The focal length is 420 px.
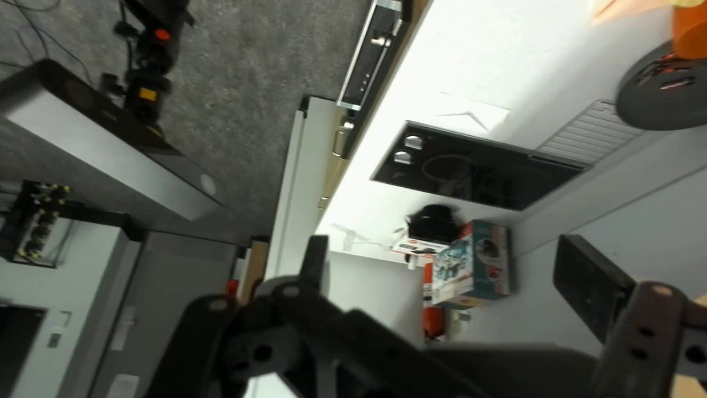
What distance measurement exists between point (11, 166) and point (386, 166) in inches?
157.70

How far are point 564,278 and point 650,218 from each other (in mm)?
1004

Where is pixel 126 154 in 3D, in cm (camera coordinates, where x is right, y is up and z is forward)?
(-15.3, 3.0, 28.4)

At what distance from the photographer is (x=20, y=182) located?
4064mm

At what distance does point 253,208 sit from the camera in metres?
3.944

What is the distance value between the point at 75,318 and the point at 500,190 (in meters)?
4.469

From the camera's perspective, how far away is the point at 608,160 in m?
1.052

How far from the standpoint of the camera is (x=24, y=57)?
233.3 cm

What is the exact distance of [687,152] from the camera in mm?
897

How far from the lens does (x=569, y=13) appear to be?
68.1cm

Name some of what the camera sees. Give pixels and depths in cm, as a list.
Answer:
- teal box [473, 264]: 133.9 cm
- cooktop [447, 168]: 116.4 cm

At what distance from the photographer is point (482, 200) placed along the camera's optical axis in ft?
4.312

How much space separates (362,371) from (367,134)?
99.1 centimetres

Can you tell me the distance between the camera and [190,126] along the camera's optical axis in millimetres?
2838

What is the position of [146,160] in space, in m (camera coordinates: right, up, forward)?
(-0.144, 0.027, 0.293)

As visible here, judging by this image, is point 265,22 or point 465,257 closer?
point 465,257

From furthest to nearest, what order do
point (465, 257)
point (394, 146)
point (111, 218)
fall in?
point (111, 218), point (465, 257), point (394, 146)

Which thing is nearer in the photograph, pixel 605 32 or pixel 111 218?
pixel 605 32
